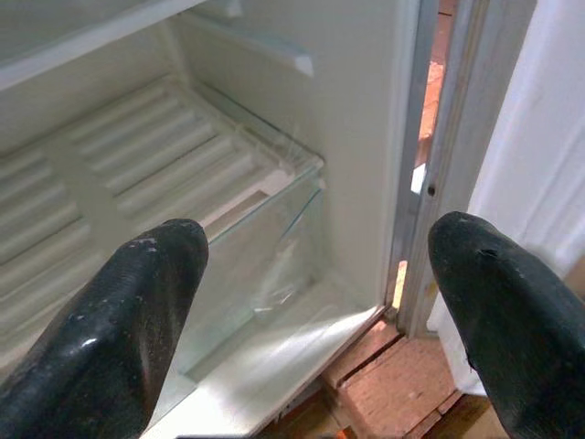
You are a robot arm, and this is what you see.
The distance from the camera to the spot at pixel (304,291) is 21.0 inches.
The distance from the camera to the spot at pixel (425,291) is 16.1 inches.
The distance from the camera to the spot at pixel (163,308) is 2.9 inches.
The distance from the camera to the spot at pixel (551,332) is 2.3 inches.
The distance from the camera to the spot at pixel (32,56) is 7.5 inches.
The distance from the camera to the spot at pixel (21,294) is 11.5 inches.
